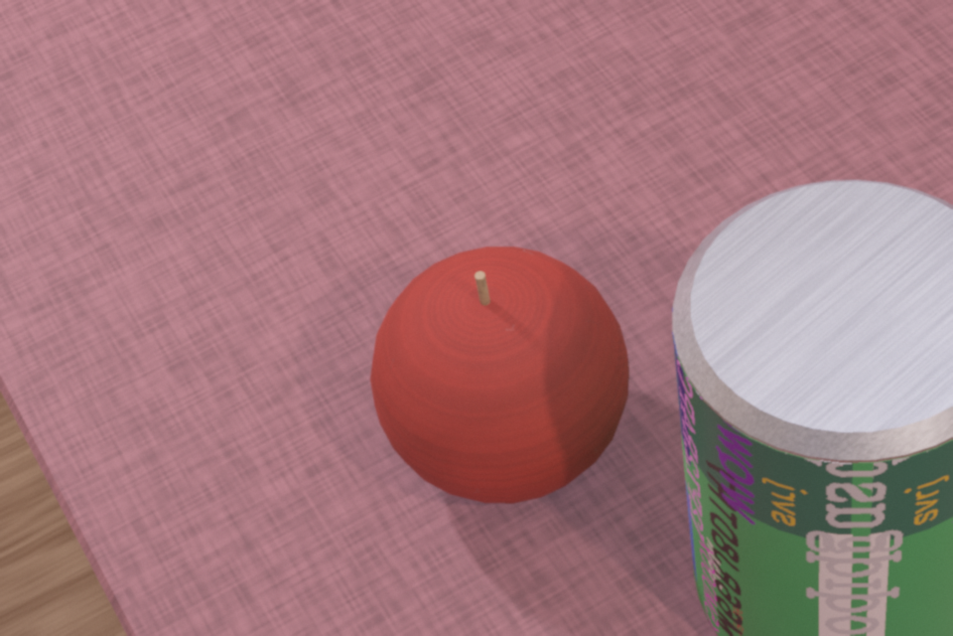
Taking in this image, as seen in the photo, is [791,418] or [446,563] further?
[446,563]

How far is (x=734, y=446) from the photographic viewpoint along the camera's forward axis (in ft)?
1.394

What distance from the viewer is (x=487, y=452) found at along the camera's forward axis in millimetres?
501

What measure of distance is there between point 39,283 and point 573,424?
18.9 cm

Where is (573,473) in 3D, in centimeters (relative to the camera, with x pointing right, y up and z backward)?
(2.4, -3.9, -51.5)

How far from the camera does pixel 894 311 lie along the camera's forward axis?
0.426 meters

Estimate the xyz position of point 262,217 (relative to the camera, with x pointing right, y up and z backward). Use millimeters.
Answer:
(-64, 30, -613)

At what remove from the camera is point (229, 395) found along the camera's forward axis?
1.883 feet

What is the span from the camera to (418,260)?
59.5 centimetres

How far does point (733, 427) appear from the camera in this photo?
420 mm

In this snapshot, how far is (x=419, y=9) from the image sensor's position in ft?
2.161

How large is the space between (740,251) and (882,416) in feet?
0.169

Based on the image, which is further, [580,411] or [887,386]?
[580,411]

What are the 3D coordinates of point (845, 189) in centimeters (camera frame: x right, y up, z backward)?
(8.0, 2.8, -44.7)

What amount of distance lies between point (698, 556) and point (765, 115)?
17.2cm

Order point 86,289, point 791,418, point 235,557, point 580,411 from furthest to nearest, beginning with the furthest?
point 86,289 → point 235,557 → point 580,411 → point 791,418

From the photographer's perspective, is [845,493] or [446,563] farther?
[446,563]

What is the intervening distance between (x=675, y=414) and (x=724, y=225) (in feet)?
0.369

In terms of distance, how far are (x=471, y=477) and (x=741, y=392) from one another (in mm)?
107

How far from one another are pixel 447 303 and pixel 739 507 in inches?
3.95

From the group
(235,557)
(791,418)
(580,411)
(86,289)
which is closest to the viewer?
(791,418)

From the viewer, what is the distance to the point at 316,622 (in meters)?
0.526

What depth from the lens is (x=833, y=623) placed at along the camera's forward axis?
18.18 inches
